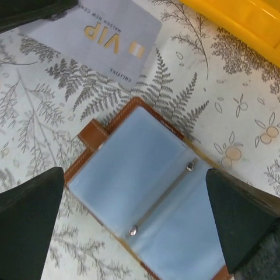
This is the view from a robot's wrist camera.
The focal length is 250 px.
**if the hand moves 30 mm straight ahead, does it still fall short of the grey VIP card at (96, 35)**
yep

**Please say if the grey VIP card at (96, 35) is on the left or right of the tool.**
left

